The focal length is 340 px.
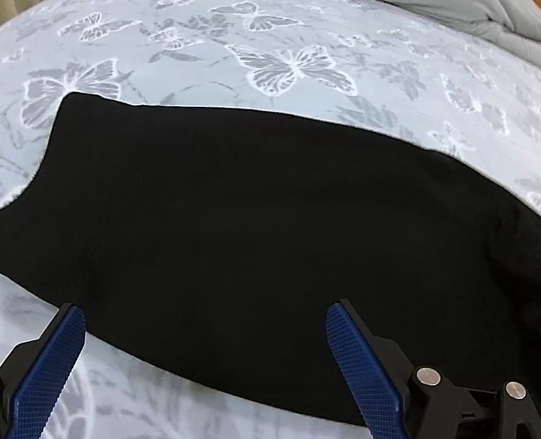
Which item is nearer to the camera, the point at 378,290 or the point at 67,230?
the point at 67,230

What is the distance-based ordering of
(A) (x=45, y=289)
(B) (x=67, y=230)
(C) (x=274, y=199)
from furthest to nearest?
(C) (x=274, y=199) → (B) (x=67, y=230) → (A) (x=45, y=289)

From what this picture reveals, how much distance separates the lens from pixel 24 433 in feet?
0.17

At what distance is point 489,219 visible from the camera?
0.915ft

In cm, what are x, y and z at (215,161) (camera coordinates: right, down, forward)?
(-4.0, -4.2, 24.9)

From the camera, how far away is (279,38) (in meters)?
0.46

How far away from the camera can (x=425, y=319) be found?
212mm

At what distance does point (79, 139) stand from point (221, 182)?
116mm

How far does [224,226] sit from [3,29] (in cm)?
64.0

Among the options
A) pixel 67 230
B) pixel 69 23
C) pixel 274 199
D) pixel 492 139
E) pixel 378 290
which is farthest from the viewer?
pixel 69 23

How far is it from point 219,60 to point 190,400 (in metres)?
0.37

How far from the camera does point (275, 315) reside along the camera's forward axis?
19.7 centimetres

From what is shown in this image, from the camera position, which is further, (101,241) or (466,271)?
(466,271)

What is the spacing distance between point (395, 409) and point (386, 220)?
0.653 feet

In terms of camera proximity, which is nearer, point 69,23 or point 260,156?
point 260,156

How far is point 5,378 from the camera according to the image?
0.195 feet

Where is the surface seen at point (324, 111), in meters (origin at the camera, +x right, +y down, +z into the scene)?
(0.059, -0.112, 0.350)

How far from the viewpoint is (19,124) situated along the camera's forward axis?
0.28m

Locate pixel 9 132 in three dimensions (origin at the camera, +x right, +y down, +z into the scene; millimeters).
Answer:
(-258, -90, 267)

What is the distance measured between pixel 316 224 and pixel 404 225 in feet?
0.24

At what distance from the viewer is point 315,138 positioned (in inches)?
11.06

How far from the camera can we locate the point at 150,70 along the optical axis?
0.36 m

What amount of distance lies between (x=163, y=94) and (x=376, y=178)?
22.6 cm
